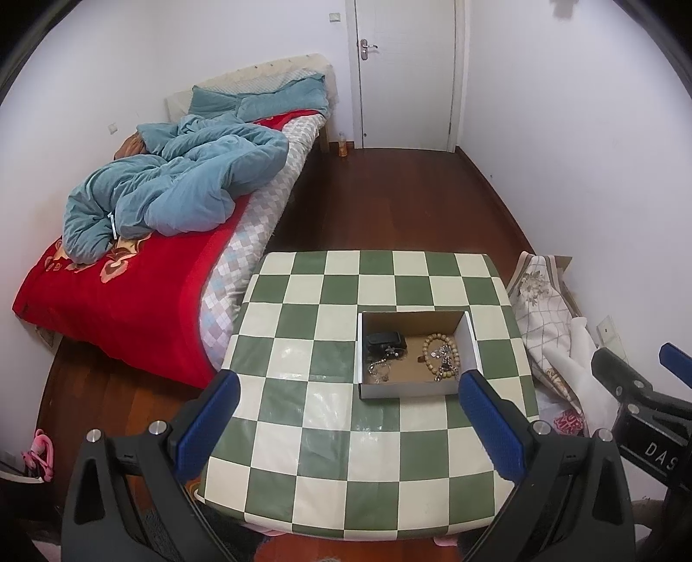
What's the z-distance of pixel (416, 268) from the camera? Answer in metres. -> The camera is 0.581m from pixel (416, 268).
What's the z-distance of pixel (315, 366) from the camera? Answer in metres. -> The camera is 0.448m from pixel (315, 366).
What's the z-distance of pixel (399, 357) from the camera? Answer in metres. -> The camera is 0.449m from pixel (399, 357).
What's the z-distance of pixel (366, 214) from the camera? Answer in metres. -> The camera is 1.513m from pixel (366, 214).
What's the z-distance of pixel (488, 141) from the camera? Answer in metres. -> The camera is 1.487m from pixel (488, 141).
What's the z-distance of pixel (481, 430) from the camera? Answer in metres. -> The camera is 0.083m from pixel (481, 430).
